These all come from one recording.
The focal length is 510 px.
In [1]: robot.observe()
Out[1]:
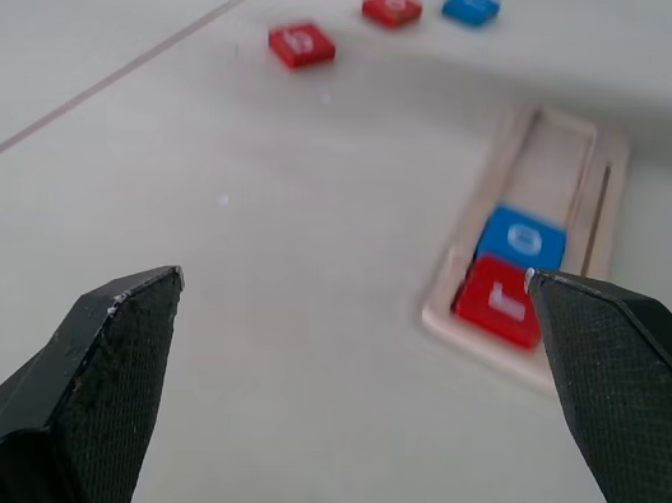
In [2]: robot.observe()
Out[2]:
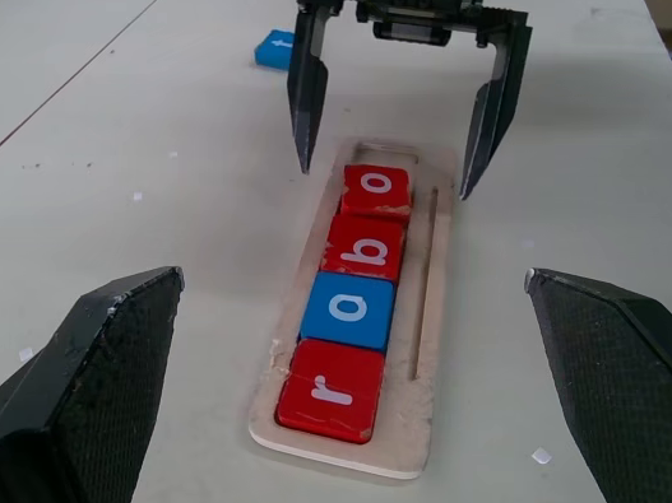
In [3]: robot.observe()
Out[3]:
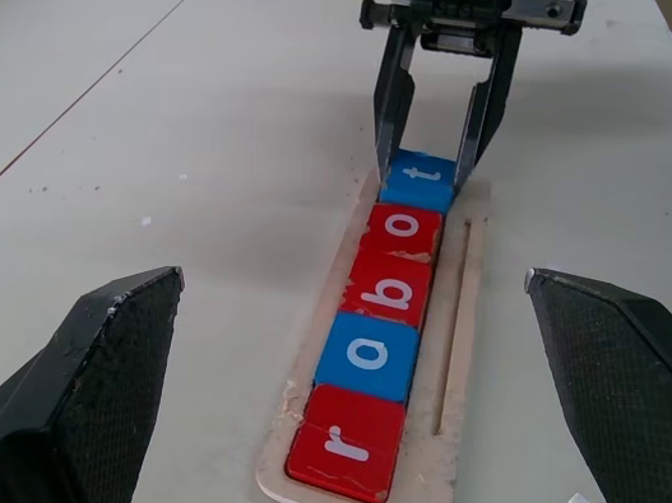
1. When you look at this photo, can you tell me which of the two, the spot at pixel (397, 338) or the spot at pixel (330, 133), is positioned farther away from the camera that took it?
The spot at pixel (330, 133).
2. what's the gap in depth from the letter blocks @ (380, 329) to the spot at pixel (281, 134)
Around 10.0 centimeters.
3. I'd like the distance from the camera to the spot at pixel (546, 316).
Around 9.8 centimeters.
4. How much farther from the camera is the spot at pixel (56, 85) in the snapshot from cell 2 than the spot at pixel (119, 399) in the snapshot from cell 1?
24.5 centimeters.
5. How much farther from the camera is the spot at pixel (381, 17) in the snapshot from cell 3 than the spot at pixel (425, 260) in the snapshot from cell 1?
3.7 centimeters.
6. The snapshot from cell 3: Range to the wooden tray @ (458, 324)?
Around 19.3 centimeters.
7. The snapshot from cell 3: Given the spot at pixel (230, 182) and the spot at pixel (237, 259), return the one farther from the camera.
The spot at pixel (230, 182).
